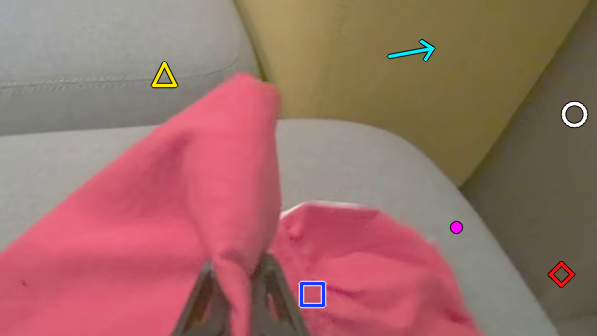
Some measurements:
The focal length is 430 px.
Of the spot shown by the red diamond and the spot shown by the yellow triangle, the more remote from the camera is the spot shown by the red diamond.
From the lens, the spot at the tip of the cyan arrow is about 47 cm away.
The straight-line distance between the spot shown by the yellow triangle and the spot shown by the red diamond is 59 cm.
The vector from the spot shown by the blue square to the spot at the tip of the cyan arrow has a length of 37 cm.
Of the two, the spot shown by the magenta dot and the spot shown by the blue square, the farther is the spot shown by the magenta dot.
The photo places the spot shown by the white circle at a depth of 55 cm.
